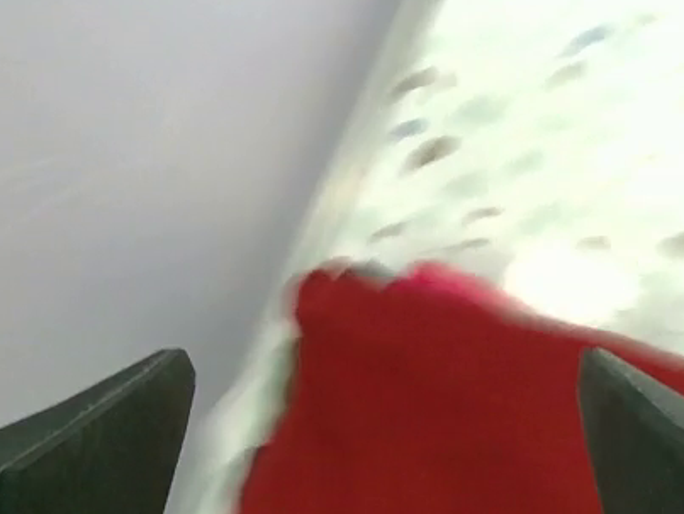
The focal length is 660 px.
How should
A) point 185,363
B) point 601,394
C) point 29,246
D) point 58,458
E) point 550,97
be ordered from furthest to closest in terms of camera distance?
1. point 550,97
2. point 29,246
3. point 185,363
4. point 601,394
5. point 58,458

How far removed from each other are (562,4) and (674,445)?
1.315 feet

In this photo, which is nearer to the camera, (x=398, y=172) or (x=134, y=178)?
(x=134, y=178)

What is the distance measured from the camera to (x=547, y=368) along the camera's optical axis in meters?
0.315

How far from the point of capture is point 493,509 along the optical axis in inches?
12.17

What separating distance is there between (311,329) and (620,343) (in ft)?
0.587

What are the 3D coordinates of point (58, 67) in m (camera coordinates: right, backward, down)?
(-0.125, -0.308, -0.085)

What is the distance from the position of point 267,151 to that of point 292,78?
52 millimetres

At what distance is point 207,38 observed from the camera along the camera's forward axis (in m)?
0.378

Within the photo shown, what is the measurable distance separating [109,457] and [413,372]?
0.243 metres

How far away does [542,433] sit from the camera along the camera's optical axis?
12.06 inches

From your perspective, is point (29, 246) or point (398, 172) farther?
point (398, 172)

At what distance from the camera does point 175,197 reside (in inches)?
15.85

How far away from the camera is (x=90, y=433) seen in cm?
10.5

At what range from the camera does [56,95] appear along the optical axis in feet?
1.025

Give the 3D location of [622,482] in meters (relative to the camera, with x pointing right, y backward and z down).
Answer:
(0.050, -0.113, 0.040)

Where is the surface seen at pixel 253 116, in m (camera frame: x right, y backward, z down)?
(-0.056, -0.435, -0.091)

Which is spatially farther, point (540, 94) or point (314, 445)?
point (540, 94)

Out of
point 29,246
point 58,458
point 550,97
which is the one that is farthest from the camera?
point 550,97

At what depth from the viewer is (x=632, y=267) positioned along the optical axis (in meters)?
0.378

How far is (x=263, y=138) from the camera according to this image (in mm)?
451

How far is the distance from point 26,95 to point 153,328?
172mm

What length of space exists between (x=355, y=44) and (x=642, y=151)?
8.74 inches
